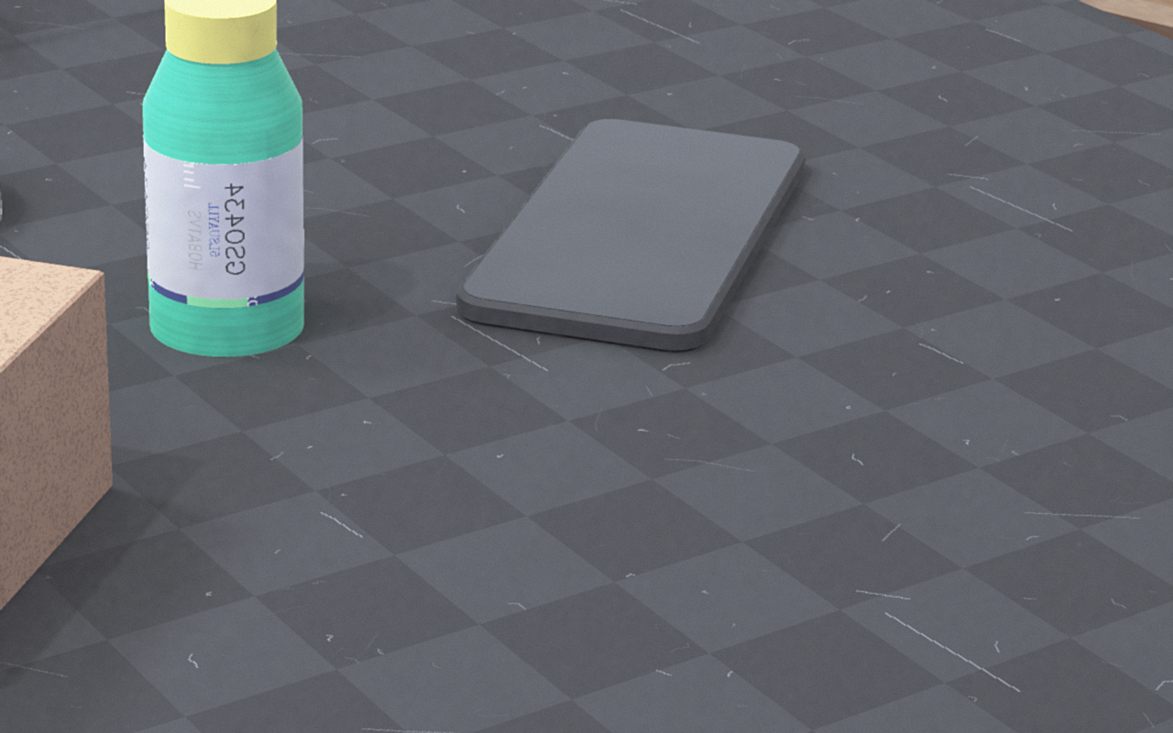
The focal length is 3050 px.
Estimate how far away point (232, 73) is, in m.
0.822
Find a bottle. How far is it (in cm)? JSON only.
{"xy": [224, 183], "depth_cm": 82.9}
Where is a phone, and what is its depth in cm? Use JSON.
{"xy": [635, 236], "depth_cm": 91.6}
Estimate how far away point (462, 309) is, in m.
0.877
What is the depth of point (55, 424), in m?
0.738
